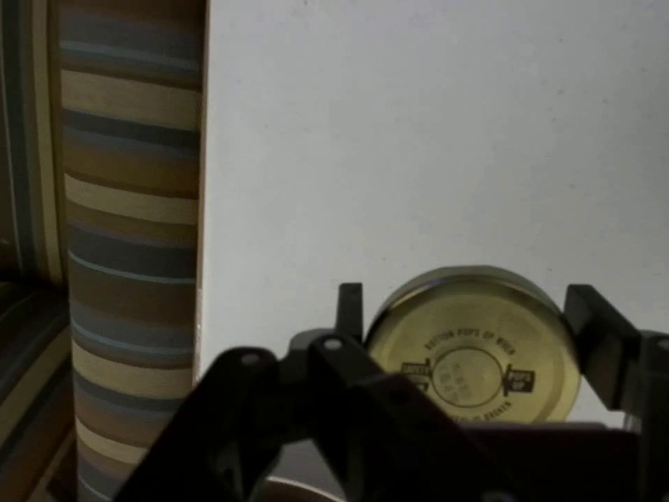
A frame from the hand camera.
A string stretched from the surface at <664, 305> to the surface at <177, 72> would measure 304 mm.
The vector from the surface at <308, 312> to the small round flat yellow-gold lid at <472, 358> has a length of 142 mm.
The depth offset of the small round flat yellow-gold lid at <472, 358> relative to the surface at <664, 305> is -74 mm.
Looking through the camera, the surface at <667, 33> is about 197 mm away.
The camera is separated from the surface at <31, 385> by 520 mm.
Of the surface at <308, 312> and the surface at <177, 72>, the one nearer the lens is the surface at <308, 312>.
